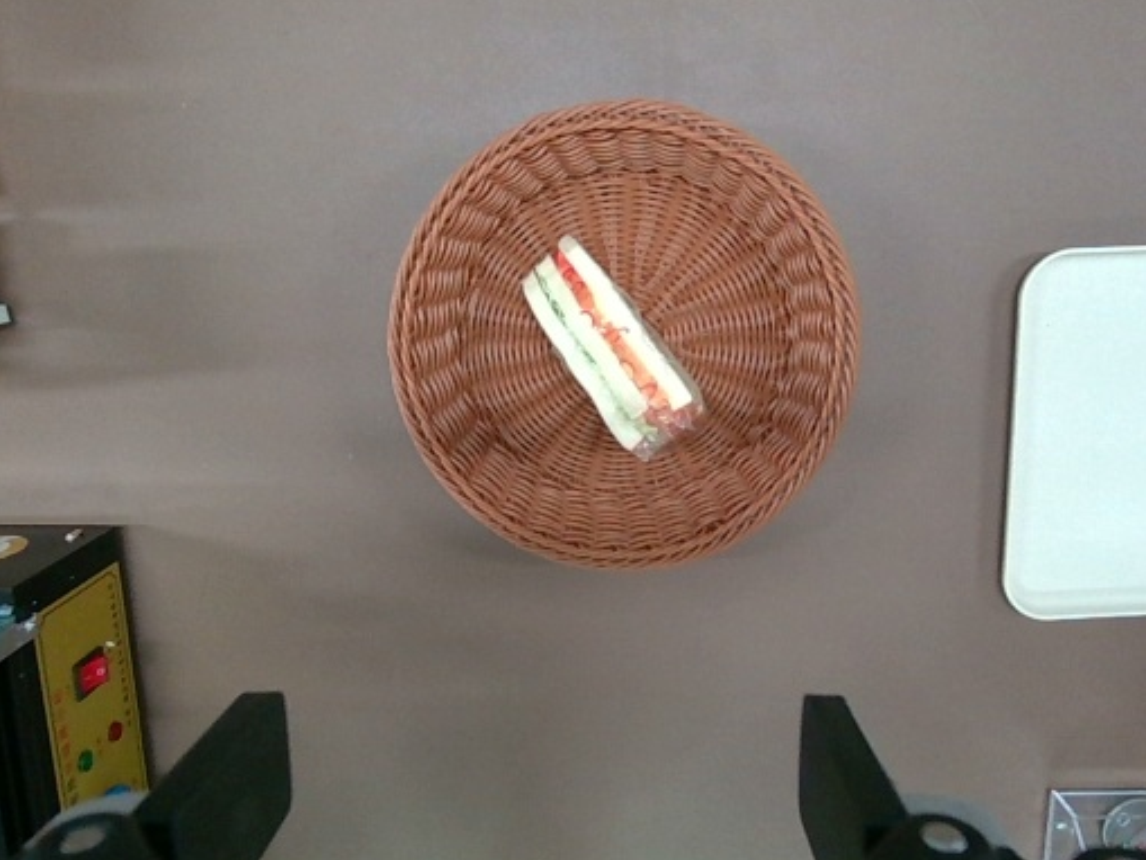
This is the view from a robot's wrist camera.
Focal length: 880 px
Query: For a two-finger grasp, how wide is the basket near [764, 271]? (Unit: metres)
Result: 0.291
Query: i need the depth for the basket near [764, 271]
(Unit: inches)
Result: 22.6
